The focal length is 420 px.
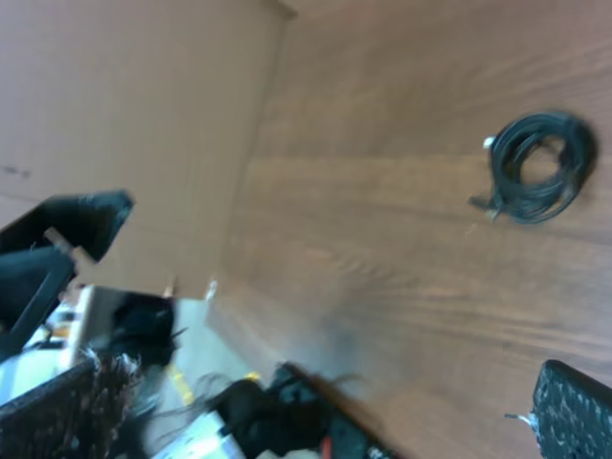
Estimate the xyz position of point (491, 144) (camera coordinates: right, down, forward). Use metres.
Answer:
(0.207, -0.095, 0.446)

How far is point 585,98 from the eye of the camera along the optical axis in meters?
0.390

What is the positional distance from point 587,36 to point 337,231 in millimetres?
422

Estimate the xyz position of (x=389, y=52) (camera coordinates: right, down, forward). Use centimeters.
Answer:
(14.1, -29.7, 68.3)

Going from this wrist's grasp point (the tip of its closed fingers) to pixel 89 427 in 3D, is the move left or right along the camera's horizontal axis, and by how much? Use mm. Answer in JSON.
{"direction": "left", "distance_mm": 50}

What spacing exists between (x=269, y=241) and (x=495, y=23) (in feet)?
1.864

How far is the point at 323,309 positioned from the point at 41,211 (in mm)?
425

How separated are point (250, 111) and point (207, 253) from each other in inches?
14.77

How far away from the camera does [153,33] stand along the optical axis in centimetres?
94.1

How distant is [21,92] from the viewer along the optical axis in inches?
33.37

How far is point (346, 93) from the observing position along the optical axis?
76.4 centimetres

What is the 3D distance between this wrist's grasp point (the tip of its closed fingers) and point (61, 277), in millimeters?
238

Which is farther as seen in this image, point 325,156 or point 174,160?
point 174,160

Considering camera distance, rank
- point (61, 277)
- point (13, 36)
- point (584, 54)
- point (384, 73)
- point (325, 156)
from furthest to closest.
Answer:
1. point (13, 36)
2. point (325, 156)
3. point (384, 73)
4. point (584, 54)
5. point (61, 277)

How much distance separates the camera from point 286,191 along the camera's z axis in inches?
34.15

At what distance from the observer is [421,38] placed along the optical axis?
2.042ft

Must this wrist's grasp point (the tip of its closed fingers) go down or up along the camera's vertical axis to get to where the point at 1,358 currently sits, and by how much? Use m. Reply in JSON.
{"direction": "down", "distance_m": 0.047}

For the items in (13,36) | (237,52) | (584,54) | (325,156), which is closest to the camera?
(584,54)

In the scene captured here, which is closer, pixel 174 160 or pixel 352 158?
pixel 352 158

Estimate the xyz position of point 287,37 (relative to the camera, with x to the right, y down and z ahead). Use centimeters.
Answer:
(-4.5, -49.5, 106.7)

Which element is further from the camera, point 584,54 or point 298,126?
point 298,126

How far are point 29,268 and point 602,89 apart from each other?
497mm

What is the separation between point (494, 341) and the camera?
1.361 ft

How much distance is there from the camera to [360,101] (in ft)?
2.369

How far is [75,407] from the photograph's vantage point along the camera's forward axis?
82mm

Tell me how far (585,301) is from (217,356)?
2.971 feet

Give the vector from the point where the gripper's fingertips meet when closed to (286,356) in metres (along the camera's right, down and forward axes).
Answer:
(-0.039, 0.187, 0.634)
